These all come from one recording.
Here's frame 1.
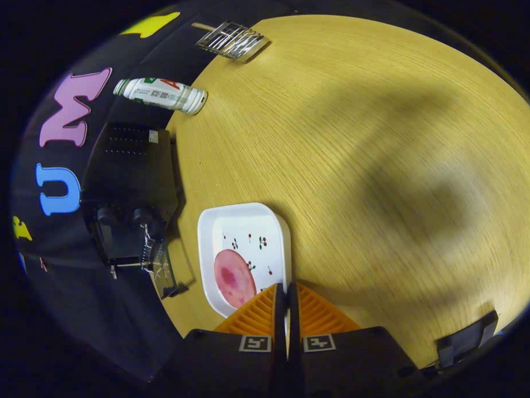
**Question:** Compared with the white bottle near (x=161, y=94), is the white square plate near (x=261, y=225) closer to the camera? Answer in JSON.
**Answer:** {"estimate": true}

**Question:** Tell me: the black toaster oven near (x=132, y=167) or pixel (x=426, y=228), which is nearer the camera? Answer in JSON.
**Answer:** {"estimate": "pixel (x=426, y=228)"}

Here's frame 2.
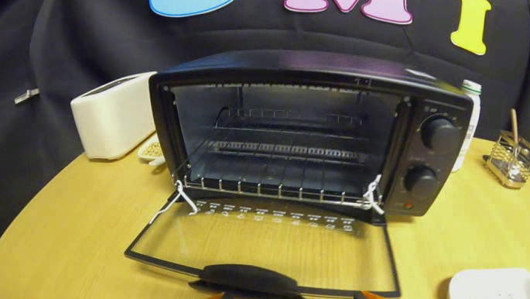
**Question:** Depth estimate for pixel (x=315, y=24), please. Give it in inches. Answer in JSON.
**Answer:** {"estimate_in": 24.7}

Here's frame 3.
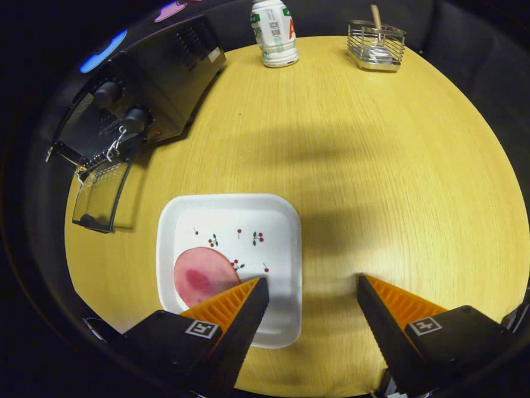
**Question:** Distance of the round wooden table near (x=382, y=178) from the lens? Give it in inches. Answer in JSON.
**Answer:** {"estimate_in": 6.4}

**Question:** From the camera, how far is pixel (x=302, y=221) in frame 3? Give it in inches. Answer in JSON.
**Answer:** {"estimate_in": 6.9}

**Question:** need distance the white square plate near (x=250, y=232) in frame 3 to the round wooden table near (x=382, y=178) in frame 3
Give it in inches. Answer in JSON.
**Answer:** {"estimate_in": 5.5}

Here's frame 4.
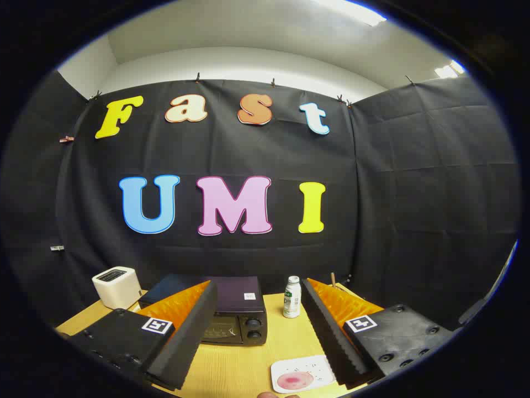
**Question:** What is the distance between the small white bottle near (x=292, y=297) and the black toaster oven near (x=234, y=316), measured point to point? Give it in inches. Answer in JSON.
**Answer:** {"estimate_in": 10.1}

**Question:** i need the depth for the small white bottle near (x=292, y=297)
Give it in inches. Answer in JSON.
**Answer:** {"estimate_in": 20.4}

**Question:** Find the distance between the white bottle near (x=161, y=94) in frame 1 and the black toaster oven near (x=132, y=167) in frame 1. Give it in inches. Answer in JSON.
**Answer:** {"estimate_in": 6.1}

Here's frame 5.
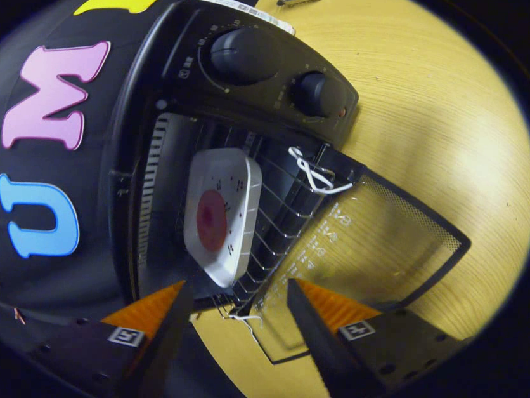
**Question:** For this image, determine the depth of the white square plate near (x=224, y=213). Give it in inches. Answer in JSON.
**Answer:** {"estimate_in": 8.7}

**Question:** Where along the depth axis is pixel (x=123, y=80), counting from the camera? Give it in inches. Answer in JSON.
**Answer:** {"estimate_in": 14.8}

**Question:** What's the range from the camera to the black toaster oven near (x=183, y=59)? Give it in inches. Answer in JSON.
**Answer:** {"estimate_in": 2.8}

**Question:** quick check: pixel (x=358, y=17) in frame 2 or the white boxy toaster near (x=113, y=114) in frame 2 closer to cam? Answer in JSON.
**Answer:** {"estimate": "white boxy toaster near (x=113, y=114) in frame 2"}

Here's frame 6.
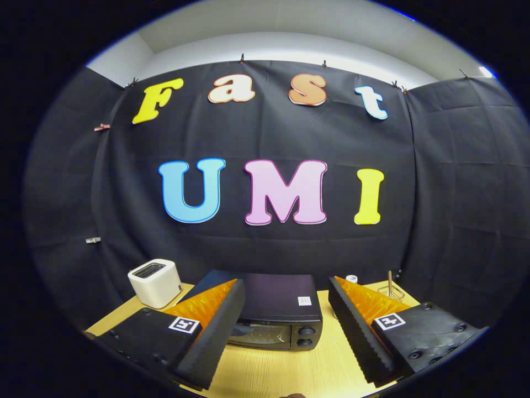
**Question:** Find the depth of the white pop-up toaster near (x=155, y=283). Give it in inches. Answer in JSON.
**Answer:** {"estimate_in": 18.7}

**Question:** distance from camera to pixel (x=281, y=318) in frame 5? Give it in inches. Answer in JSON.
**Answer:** {"estimate_in": 9.3}

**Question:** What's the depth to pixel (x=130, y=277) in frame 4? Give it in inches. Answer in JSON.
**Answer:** {"estimate_in": 20.7}

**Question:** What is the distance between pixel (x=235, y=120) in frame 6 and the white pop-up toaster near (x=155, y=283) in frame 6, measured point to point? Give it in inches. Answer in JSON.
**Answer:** {"estimate_in": 33.9}

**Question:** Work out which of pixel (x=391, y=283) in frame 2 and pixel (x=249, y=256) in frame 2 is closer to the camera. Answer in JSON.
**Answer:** {"estimate": "pixel (x=391, y=283) in frame 2"}

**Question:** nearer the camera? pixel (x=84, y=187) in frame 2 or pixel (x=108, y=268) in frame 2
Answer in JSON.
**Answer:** {"estimate": "pixel (x=108, y=268) in frame 2"}

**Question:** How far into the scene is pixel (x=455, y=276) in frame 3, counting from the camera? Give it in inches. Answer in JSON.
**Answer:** {"estimate_in": 4.2}

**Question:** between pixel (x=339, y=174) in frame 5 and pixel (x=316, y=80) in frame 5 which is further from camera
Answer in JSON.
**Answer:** {"estimate": "pixel (x=339, y=174) in frame 5"}

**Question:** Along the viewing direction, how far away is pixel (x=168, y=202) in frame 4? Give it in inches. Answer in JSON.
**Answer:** {"estimate_in": 31.7}

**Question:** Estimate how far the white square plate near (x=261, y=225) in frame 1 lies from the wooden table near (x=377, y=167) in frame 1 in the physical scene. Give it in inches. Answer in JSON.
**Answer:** {"estimate_in": 4.7}

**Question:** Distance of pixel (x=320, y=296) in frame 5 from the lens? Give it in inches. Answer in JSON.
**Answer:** {"estimate_in": 4.6}

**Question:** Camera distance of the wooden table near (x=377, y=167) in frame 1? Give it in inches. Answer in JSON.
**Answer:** {"estimate_in": 4.8}

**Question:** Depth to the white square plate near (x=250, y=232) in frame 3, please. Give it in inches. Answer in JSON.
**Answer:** {"estimate_in": 7.2}

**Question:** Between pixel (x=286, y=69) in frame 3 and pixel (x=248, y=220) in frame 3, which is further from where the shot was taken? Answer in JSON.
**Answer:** {"estimate": "pixel (x=286, y=69) in frame 3"}

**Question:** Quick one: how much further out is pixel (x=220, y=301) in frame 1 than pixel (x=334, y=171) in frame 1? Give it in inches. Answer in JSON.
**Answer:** {"estimate_in": 2.6}

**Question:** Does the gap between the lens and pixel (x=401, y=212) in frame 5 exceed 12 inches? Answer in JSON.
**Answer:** {"estimate": false}

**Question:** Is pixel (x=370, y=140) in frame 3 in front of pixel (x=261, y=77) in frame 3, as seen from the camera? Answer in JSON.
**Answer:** {"estimate": true}

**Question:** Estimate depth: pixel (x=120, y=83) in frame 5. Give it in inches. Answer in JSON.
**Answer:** {"estimate_in": 14.8}

